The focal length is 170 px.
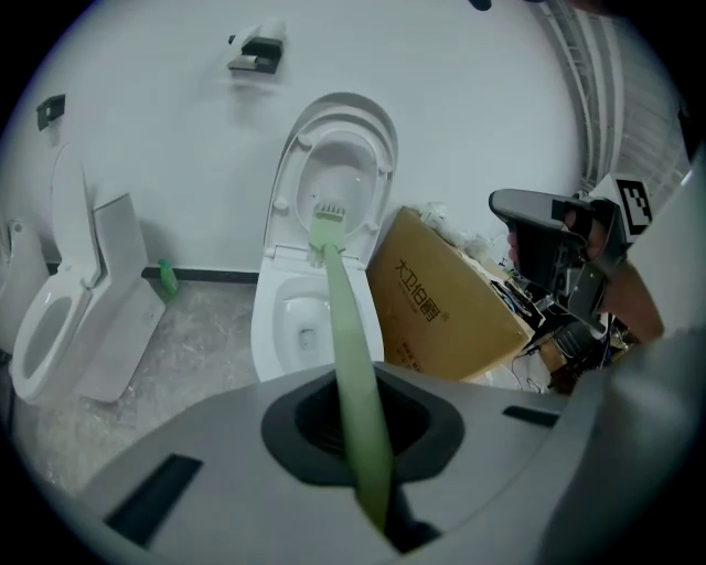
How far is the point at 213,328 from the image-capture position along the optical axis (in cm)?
63.2

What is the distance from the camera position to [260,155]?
1.585 feet

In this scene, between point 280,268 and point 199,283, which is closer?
point 280,268

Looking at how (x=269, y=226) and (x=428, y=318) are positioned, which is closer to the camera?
(x=269, y=226)

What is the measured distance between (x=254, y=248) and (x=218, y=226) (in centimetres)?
19.8

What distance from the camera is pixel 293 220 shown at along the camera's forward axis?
46.9 cm

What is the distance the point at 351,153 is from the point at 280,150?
0.29 metres

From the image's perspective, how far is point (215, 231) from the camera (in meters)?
0.61

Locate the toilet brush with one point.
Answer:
(337, 316)

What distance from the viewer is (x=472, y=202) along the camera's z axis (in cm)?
91.7

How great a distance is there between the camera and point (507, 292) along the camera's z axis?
0.48m

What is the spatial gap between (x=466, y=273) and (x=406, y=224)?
1.295ft

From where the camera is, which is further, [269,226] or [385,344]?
[385,344]

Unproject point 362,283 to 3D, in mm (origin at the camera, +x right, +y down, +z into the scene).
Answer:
(27, 0, 595)

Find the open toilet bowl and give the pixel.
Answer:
[276,332]

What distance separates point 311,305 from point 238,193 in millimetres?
551

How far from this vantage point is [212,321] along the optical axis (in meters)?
0.65

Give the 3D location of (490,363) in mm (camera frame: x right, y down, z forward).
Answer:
(419, 250, 401)

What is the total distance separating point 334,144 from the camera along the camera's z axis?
1.354 feet
